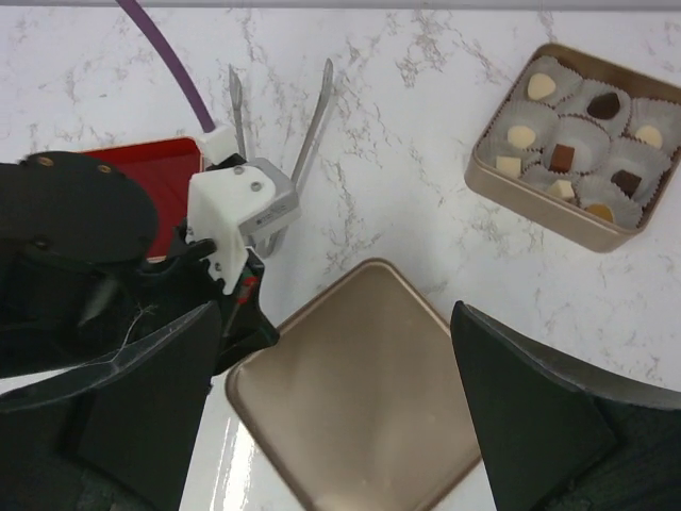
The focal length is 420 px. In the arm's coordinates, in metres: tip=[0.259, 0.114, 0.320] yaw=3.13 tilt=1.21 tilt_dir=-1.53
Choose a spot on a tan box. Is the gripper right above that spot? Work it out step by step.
Tan box: at (561, 217)
Going straight down, the gripper lands at: (372, 367)
Offset right in the picture ≈ 0.198 m
Offset up in the picture ≈ 0.151 m
Picture right, in the arm's axes = (cos(yaw), sin(yaw)) = (cos(3.13), sin(3.13)) = (-1.000, 0.012)
Picture up, in the arm's axes = (-sin(yaw), cos(yaw)) = (-0.012, -1.000)
Move = offset right × picture right + offset up × picture up = 0.198 × (-1.000, 0.012) + 0.151 × (-0.012, -1.000) = (-0.200, -0.149) m
New position = tip + move = (0.259, 0.114) + (-0.200, -0.149) = (0.059, -0.035) m
Distance to move = √((-0.200)² + (-0.149)²) = 0.249 m
Lined up (within 0.02 m)? 0.249 ≥ 0.02, so no
